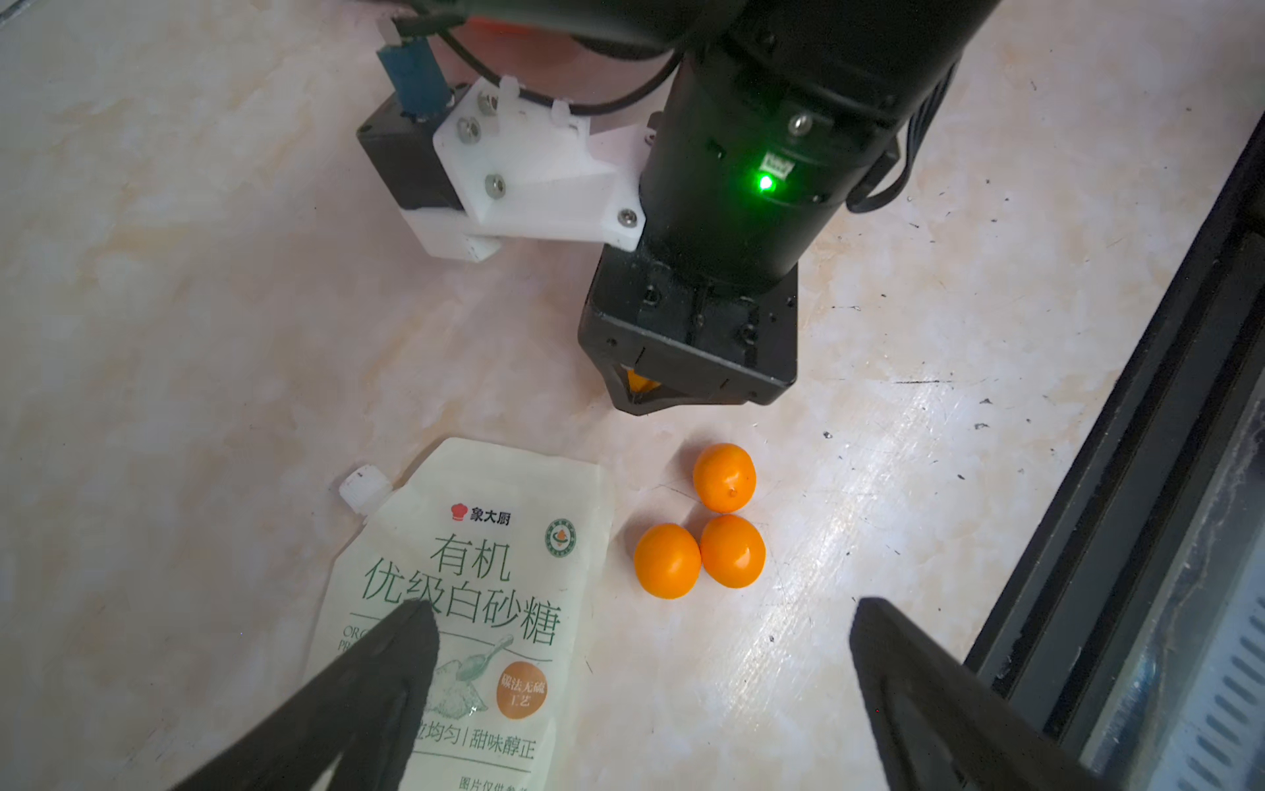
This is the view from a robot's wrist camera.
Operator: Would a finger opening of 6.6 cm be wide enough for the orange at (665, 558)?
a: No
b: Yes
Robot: b
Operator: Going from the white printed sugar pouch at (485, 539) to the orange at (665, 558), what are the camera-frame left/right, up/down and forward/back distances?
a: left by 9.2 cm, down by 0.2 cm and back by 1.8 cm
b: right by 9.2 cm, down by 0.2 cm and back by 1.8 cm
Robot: b
